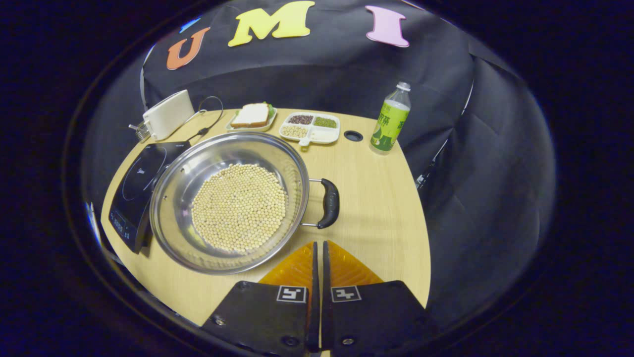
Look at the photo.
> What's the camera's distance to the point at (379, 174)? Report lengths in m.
0.334 m
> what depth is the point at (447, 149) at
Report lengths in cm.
59.1 cm
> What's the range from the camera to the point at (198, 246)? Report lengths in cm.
17.4 cm
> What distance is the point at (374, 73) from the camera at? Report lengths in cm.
46.0 cm
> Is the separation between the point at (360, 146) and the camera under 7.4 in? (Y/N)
N
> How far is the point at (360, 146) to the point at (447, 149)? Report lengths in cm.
57.7 cm
